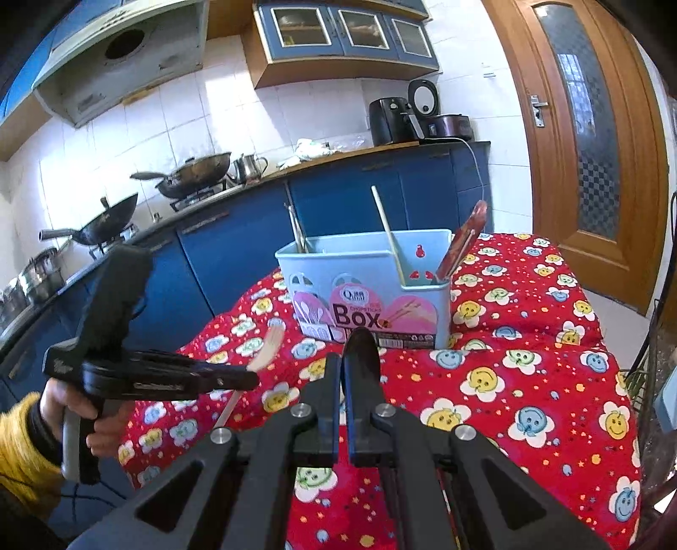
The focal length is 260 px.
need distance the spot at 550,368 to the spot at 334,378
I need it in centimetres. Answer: 21.1 centimetres.
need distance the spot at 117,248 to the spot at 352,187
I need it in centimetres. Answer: 87.0 centimetres.
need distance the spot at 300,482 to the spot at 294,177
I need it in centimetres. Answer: 82.3 centimetres.
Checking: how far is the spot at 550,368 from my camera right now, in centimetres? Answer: 17.3 centimetres.
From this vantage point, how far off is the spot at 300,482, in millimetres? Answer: 156 millimetres.
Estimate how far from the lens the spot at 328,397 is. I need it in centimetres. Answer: 9.0 centimetres.
